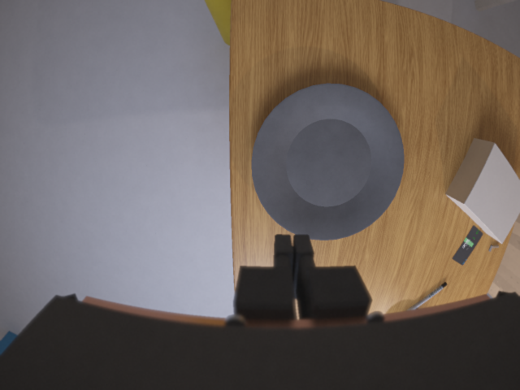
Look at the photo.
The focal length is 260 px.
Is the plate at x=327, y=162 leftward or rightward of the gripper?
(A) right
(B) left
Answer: A
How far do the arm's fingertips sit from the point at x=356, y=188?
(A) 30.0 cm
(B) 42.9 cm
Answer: A
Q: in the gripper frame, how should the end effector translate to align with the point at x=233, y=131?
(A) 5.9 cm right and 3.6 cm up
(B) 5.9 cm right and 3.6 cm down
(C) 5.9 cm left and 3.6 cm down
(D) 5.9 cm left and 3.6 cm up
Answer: D
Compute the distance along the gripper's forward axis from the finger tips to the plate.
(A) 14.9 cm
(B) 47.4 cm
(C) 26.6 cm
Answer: C
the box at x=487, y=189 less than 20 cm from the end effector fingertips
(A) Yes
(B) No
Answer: B
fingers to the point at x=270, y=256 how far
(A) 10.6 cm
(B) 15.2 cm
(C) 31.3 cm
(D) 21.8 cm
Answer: C
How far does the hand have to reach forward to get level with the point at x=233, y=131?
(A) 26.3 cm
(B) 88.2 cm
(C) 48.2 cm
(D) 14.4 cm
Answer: A
